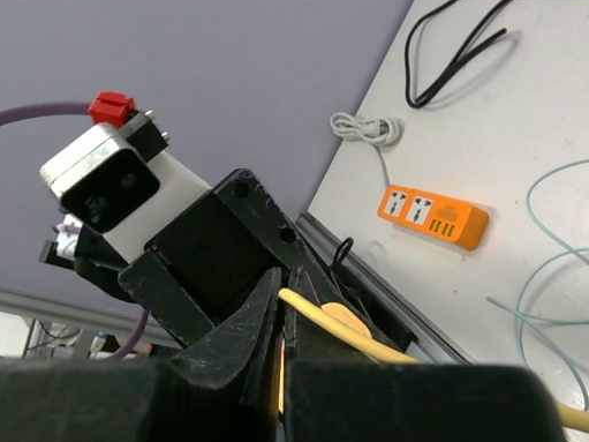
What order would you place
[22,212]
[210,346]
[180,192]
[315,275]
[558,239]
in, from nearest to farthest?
[210,346] < [315,275] < [180,192] < [558,239] < [22,212]

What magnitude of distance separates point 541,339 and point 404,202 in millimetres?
242

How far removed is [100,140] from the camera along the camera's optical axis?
0.211m

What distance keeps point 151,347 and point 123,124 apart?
3.729ft

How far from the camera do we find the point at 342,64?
80.9cm

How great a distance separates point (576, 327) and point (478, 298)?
107 mm

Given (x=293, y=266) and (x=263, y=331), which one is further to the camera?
(x=293, y=266)

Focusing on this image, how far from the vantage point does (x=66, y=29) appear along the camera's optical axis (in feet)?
2.090

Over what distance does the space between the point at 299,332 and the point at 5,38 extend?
70.7cm

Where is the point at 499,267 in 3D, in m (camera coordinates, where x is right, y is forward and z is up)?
(0.217, 0.472, -0.049)

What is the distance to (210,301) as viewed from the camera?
0.231 metres

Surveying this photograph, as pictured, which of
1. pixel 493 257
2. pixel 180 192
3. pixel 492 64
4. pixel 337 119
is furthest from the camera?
pixel 337 119

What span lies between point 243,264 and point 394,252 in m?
0.418

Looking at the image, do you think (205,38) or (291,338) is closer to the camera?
(291,338)

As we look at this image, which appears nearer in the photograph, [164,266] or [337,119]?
[164,266]

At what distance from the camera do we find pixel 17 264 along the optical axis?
27.35 inches

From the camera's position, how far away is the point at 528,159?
485 mm

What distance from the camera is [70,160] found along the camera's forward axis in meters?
0.209

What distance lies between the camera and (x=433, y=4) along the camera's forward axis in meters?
0.743

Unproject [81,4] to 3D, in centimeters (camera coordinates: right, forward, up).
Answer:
(-29.8, 63.4, 30.3)

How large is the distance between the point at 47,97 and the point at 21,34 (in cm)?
8.6

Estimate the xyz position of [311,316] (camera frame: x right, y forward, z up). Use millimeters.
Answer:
(4, 100, -21)

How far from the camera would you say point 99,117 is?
0.723 feet
